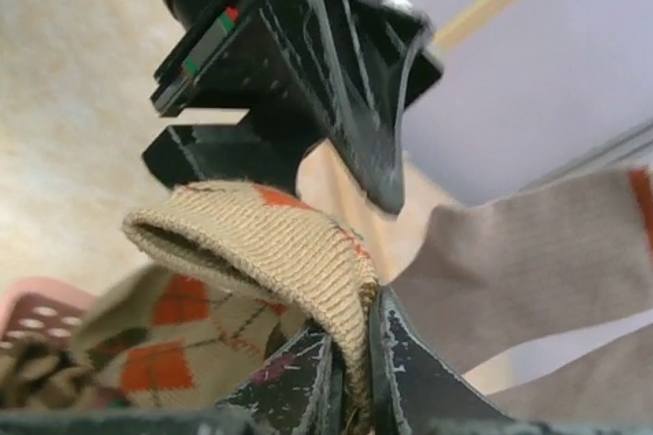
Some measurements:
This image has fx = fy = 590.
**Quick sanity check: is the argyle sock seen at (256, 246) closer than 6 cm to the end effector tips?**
yes

